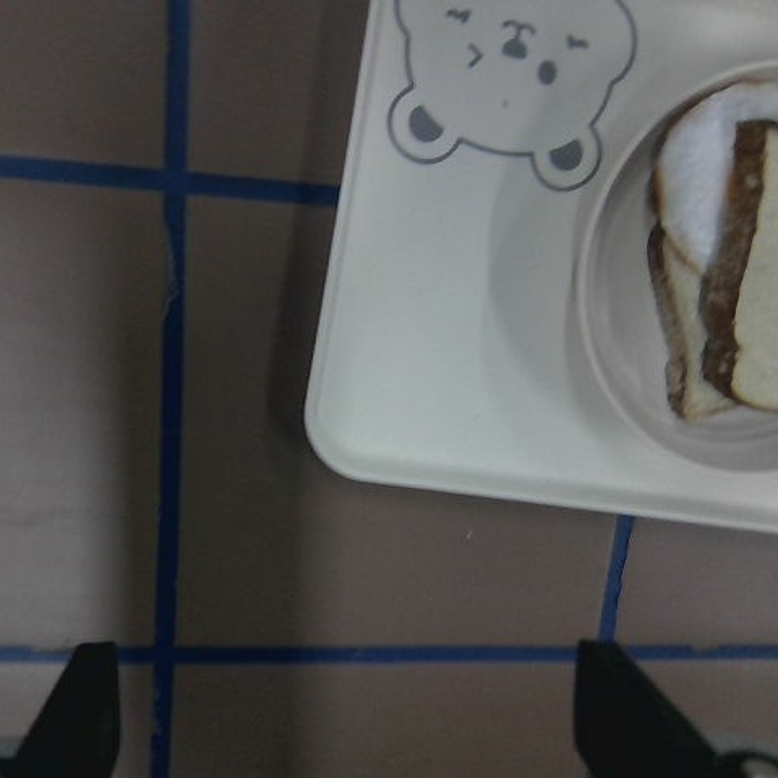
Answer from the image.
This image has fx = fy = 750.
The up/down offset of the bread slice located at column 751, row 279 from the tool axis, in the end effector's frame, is 3.4 inches up.
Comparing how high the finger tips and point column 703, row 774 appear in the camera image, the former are higher.
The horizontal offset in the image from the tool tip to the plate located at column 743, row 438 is 9.0 inches to the right.
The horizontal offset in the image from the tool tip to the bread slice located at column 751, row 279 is 7.6 inches to the right.
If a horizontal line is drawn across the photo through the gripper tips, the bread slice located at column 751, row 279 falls above it.
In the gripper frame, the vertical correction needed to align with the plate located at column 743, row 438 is 0.3 inches up.
